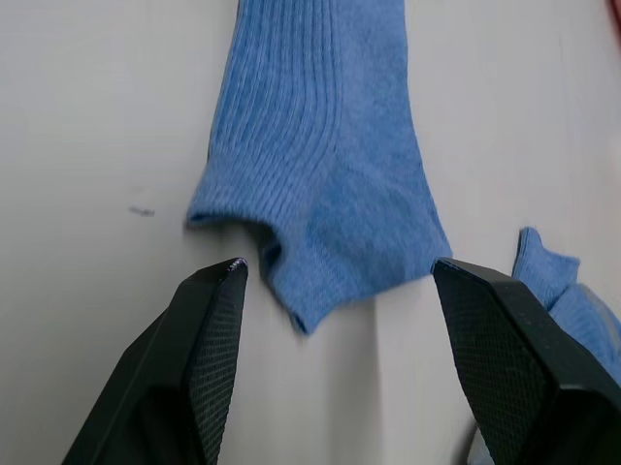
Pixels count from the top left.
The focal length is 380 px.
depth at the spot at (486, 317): 7.3 cm
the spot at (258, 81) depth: 10.5 cm
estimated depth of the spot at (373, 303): 12.5 cm
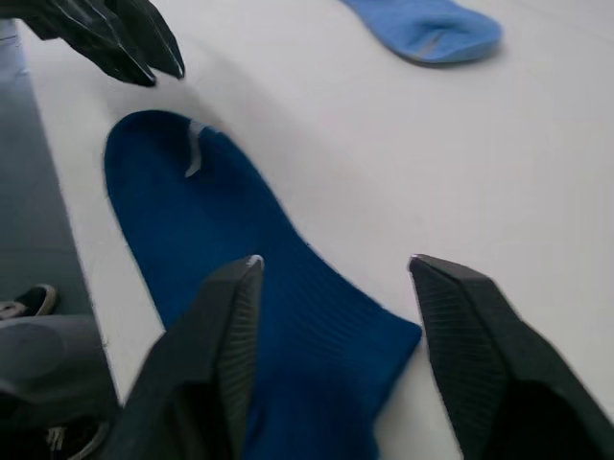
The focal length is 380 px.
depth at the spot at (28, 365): 31.8 cm
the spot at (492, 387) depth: 6.1 cm
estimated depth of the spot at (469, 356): 6.7 cm
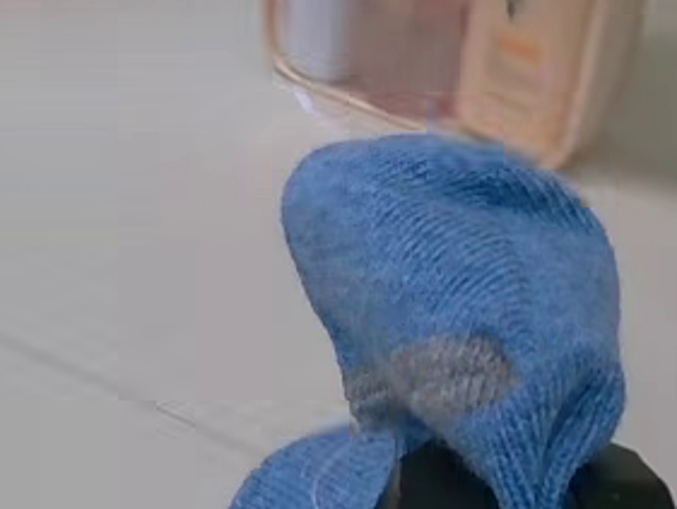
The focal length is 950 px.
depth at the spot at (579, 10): 25.2 cm
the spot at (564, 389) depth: 7.7 cm
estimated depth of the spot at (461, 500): 7.2 cm
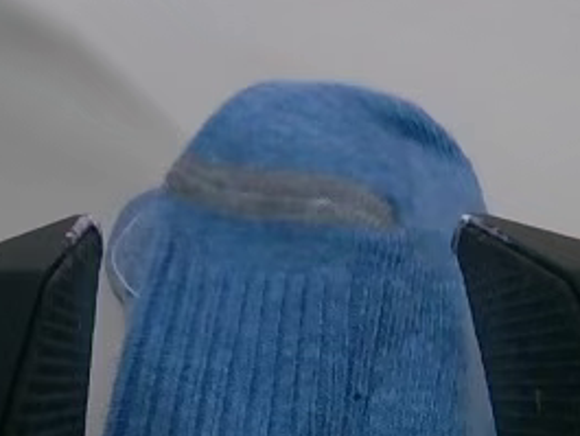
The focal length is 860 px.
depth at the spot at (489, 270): 10.0 cm
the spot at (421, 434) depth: 12.7 cm
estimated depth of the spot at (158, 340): 13.5 cm
